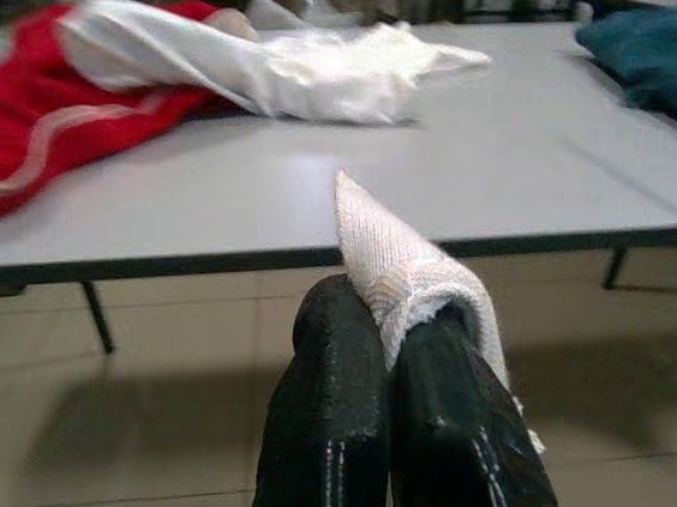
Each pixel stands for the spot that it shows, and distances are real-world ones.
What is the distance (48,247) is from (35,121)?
14.0cm

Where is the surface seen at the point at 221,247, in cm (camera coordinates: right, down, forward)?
(-7.0, -0.3, 29.5)

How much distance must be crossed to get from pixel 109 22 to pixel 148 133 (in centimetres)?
8.9

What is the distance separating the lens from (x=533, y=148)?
411mm

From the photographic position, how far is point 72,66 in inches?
16.23

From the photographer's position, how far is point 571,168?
0.378 metres

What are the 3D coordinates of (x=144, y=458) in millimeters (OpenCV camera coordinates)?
(-371, 394, 930)

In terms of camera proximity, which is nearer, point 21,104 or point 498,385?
point 498,385

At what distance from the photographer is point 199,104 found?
0.472m

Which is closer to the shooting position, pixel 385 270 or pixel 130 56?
pixel 385 270

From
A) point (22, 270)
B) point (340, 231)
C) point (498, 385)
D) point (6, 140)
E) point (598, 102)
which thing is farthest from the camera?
point (598, 102)

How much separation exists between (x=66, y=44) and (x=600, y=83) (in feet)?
1.820

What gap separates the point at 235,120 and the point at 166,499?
0.722 m

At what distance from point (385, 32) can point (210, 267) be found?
58.8 cm

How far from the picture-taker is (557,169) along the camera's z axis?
1.235ft

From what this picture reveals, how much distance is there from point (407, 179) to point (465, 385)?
31.4 centimetres

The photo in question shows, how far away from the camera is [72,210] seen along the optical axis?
1.100 ft

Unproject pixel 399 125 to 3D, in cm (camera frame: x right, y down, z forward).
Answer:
(5.7, -11.9, 45.9)

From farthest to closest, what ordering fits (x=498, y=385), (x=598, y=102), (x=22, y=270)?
1. (x=598, y=102)
2. (x=22, y=270)
3. (x=498, y=385)

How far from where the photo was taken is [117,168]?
1.280 ft

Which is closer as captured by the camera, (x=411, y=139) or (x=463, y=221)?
(x=463, y=221)

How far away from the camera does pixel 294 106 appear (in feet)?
1.534

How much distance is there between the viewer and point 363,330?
0.070 m
